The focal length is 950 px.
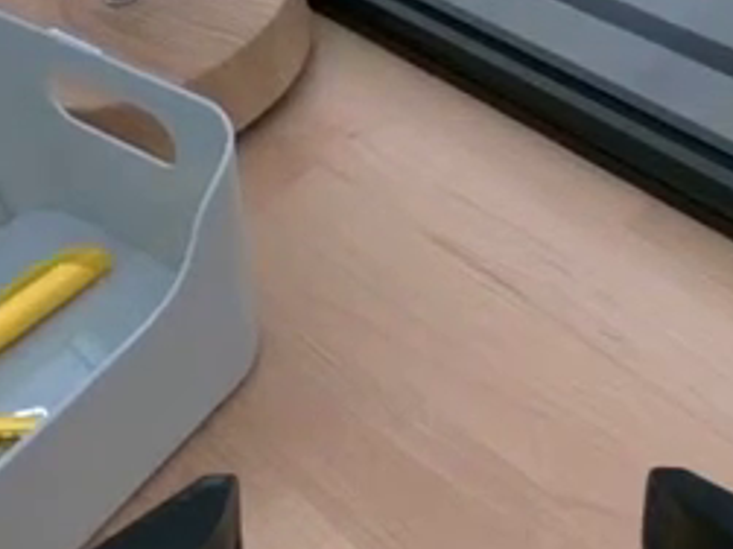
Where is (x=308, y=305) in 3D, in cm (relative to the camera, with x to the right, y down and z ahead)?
(-1.9, 1.1, 31.0)

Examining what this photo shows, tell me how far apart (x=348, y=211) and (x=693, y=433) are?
5.48 inches

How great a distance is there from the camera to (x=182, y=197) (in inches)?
11.32

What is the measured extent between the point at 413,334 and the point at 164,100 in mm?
103

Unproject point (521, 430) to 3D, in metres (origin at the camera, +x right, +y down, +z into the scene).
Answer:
(0.044, 0.045, 0.270)

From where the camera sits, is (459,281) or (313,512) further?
(459,281)

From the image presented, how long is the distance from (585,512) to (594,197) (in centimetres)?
12.2

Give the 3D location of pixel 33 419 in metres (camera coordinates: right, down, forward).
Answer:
(-0.101, 0.044, 0.280)

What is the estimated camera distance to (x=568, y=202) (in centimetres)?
32.9

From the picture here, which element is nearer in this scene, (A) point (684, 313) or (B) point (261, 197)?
(A) point (684, 313)

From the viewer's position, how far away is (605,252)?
0.31 meters

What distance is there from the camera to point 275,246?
0.33m

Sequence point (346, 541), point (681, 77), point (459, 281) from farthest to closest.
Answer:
point (681, 77)
point (459, 281)
point (346, 541)

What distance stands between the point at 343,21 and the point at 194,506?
344 millimetres

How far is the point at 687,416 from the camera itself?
0.880ft

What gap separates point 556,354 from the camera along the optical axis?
11.30 inches

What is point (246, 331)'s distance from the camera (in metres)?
0.28

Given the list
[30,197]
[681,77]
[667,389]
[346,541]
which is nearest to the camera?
[346,541]

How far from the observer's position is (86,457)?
0.772 feet

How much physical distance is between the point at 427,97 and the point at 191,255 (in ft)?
0.54

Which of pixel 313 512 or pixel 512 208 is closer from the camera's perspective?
pixel 313 512

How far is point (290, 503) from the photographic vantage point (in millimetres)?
261

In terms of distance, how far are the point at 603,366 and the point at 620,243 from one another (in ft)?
0.17
